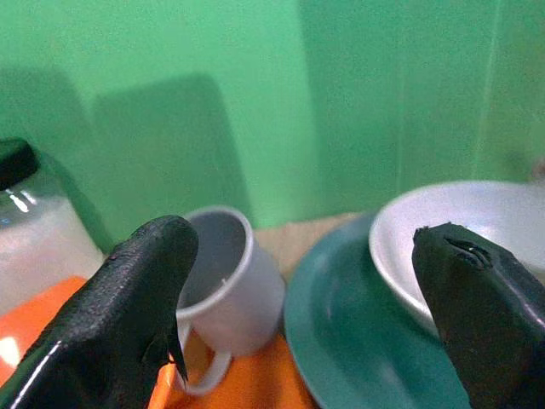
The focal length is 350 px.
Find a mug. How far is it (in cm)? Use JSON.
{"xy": [233, 291], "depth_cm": 19.5}
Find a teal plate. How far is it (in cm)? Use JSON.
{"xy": [362, 354], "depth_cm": 22.5}
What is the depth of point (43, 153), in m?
0.34
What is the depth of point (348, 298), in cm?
26.3
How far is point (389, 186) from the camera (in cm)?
37.1
